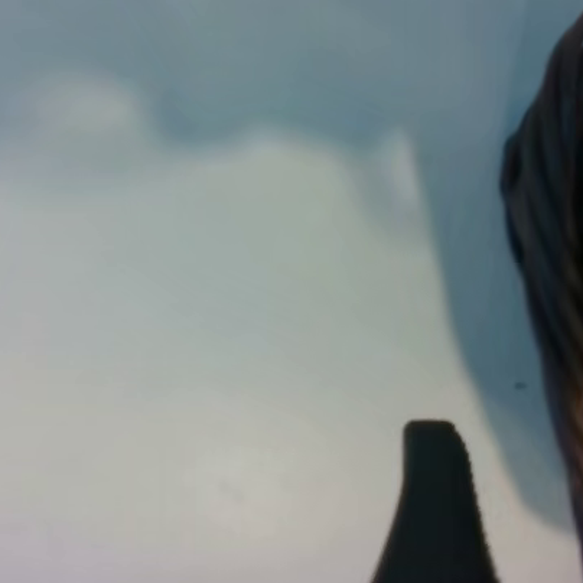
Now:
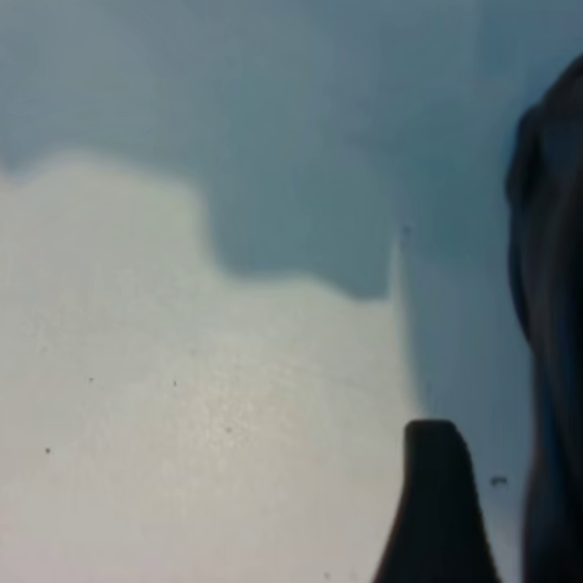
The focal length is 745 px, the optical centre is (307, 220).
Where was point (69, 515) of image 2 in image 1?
[244, 403]
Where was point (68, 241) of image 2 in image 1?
[245, 208]
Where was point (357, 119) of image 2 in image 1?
[423, 120]
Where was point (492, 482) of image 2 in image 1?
[529, 365]
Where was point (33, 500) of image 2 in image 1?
[220, 392]
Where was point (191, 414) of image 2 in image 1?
[325, 324]
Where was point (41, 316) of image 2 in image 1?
[227, 260]
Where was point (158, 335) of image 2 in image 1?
[302, 269]
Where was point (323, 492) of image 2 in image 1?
[415, 378]
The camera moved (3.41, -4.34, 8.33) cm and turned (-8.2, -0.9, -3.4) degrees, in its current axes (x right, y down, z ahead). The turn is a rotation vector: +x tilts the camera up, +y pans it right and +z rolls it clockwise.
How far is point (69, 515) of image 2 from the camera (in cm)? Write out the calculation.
Same point in image 1: (244, 403)
Lens distortion: small
With the camera's turn undone = (244, 403) rotated by (8.2, 0.9, 3.4) degrees = (250, 289)
Parallax in y = 289 - 515 = -226 px
Pixels from centre = 289 - 220 = 69 px
Depth = (focal length × move down - pixels from centre × move ahead) / parallax = (745 × (-4.34) - 69 × 8.33) / (-226) = (-3233.3 - 574.77) / (-226) = -3808.07 / (-226) = 16.8 cm
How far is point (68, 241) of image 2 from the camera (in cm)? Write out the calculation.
Same point in image 1: (245, 208)
Lens distortion: small
With the camera's turn undone = (245, 208) rotated by (8.2, 0.9, 3.4) degrees = (260, 97)
Parallax in x = 260 - 68 = 192 px
Pixels from centre = 260 - 307 = -47 px
Depth = (focal length × move right - pixels from centre × move ahead) / parallax = (745 × 3.41 - (-47) × 8.33) / 192 = (2540.45 - (-391.51)) / 192 = 2931.96 / 192 = 15.3 cm
